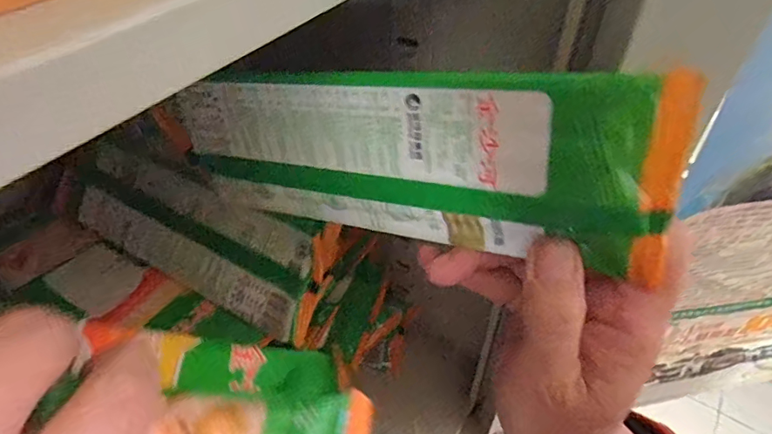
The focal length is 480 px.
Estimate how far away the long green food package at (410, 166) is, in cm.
20.0
